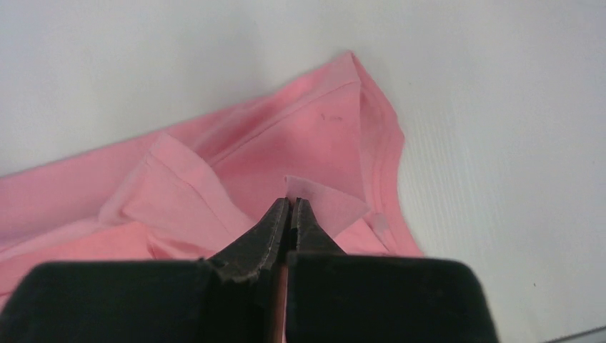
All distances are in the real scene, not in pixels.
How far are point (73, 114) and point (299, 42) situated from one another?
0.678ft

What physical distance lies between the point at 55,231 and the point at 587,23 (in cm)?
50.1

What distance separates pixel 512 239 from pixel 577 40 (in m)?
0.183

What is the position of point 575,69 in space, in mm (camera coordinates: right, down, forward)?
(242, -88, 266)

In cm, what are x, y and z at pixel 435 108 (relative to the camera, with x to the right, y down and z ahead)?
(11.9, -5.4, 26.8)

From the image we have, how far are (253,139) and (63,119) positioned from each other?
6.62 inches

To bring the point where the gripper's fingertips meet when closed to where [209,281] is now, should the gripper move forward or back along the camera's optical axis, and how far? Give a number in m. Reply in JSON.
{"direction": "back", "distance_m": 0.110}

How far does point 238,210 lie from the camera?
25.3 centimetres

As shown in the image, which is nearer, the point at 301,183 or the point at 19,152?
the point at 301,183

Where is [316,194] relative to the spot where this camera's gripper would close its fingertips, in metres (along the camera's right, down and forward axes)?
(0.015, -0.005, 0.018)

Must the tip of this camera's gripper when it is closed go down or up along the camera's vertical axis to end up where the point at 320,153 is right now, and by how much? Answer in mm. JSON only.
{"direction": "up", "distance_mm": 32}

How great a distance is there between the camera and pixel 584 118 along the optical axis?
27.0 cm

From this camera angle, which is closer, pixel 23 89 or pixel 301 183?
pixel 301 183

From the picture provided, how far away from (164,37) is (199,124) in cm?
7.9

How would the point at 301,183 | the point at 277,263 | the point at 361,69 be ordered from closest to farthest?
the point at 277,263 < the point at 301,183 < the point at 361,69

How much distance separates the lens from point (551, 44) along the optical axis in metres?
0.264

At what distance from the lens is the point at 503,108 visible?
0.881ft

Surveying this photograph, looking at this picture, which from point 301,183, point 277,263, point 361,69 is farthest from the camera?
point 361,69

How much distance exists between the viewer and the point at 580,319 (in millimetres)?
287

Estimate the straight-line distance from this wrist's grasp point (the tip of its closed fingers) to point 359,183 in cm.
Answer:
13.4

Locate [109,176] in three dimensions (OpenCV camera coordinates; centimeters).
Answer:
(-16.9, 0.6, 27.0)

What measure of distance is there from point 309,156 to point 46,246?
0.250 metres

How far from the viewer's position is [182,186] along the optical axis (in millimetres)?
255

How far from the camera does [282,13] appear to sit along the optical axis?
0.259 m

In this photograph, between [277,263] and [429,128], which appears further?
[429,128]

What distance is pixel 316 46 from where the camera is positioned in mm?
262

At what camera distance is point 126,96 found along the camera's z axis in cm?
26.4
